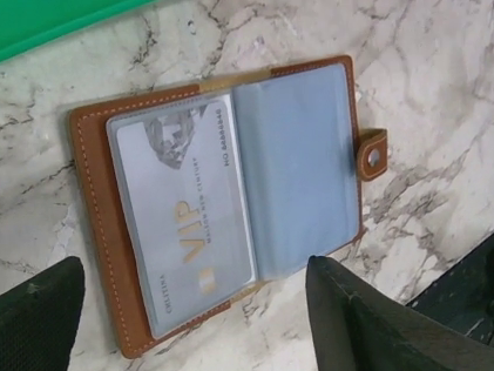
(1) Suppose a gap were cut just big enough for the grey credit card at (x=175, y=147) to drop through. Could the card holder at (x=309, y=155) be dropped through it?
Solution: No
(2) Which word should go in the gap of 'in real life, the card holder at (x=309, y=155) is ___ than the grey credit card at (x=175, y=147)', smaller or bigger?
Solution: Bigger
